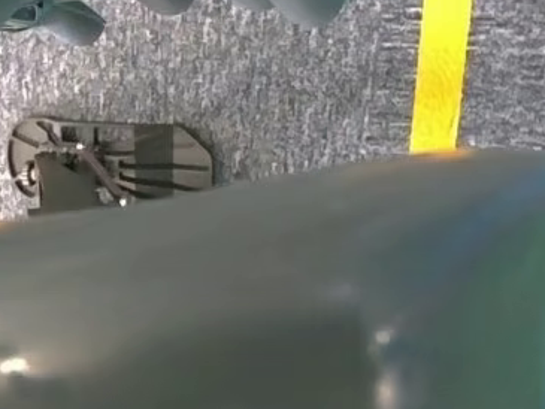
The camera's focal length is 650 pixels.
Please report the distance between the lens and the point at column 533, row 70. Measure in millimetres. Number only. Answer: 553
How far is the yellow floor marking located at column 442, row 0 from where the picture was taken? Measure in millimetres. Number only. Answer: 537
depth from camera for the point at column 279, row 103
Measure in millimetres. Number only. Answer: 570
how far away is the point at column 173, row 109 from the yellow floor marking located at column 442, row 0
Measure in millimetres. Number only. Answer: 242
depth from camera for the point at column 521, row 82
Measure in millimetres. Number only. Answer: 556
